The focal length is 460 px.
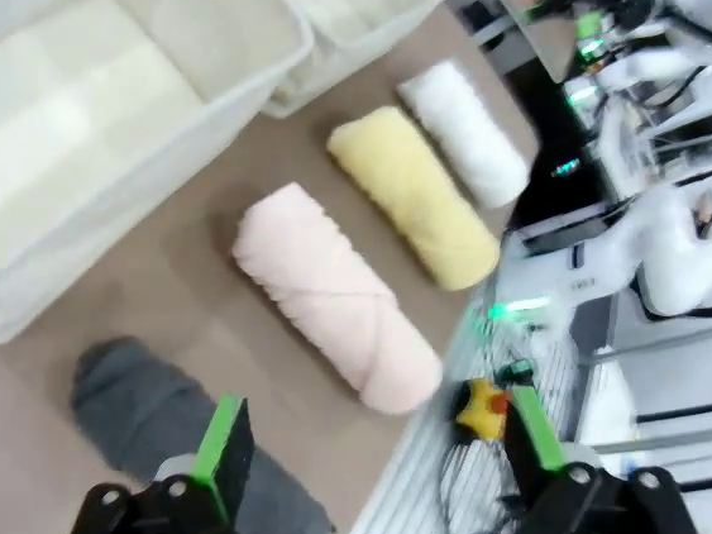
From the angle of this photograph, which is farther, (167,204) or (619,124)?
(619,124)

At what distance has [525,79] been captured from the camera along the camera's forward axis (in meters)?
1.72

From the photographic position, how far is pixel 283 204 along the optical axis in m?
0.34

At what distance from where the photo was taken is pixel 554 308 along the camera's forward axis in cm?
82.8

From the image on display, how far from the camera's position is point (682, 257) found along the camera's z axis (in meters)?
0.60

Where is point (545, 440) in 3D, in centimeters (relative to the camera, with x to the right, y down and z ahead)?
(5.1, 4.7, 11.1)

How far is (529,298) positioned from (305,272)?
2.031 ft

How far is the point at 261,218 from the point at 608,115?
2215mm

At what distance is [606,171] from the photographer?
65.34 inches

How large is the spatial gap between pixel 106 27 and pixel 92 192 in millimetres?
261

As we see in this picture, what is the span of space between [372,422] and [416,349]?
0.10 metres

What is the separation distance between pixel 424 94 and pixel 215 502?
55.4 cm

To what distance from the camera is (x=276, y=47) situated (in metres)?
0.32

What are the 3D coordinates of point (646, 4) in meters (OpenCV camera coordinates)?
(0.355, -0.328, 0.420)

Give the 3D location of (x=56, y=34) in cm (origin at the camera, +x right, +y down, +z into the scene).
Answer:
(-25.7, -19.9, 29.8)

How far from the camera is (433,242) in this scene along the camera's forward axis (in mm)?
473

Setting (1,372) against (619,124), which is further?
(619,124)

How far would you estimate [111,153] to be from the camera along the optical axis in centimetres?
31.5

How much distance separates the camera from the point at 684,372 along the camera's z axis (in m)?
2.19

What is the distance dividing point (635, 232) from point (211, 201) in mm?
710

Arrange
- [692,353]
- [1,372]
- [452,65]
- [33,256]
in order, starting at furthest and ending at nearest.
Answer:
[692,353] → [452,65] → [1,372] → [33,256]

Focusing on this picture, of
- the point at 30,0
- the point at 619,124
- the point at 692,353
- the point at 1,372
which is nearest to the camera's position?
the point at 1,372
